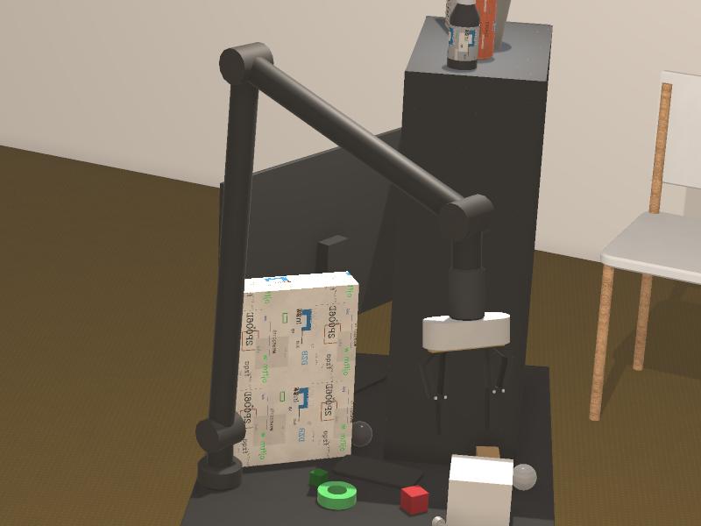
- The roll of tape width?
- 0.2 ft
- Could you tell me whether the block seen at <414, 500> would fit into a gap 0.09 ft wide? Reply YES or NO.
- NO
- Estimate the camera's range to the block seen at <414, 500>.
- 10.1 ft
